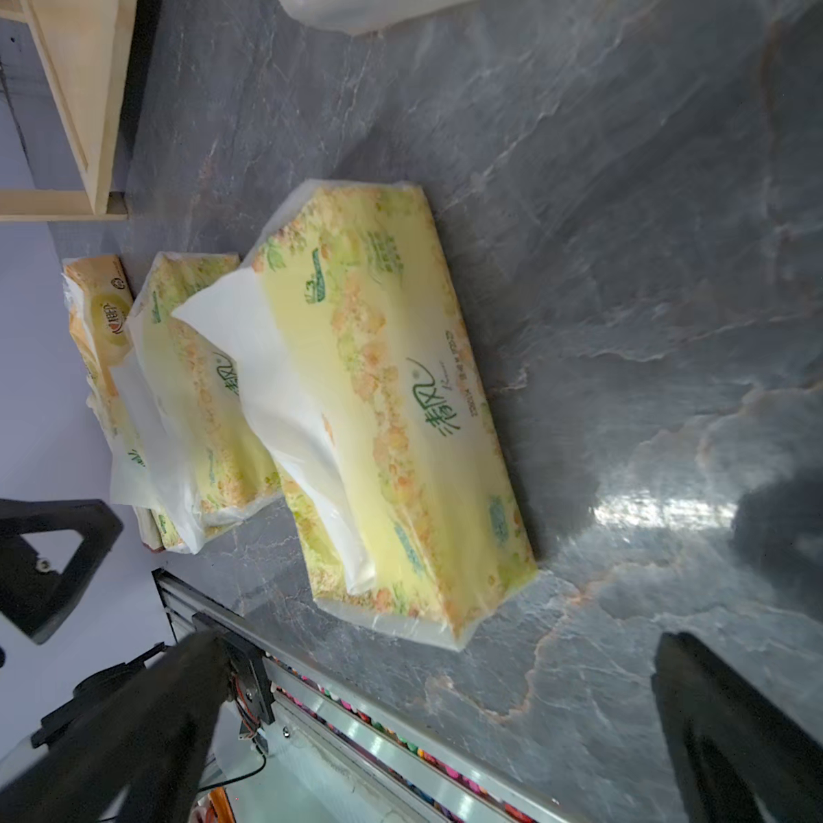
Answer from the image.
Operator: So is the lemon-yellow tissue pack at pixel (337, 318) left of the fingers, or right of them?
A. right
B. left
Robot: B.
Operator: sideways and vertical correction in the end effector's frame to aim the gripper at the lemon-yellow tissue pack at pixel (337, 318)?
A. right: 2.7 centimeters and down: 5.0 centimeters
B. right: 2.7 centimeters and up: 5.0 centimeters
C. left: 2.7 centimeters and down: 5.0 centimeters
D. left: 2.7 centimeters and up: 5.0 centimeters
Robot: D.
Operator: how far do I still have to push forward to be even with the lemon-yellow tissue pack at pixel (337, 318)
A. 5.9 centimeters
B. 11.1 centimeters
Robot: A.
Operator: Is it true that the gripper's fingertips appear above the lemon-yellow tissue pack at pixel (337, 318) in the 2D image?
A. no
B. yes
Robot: A.
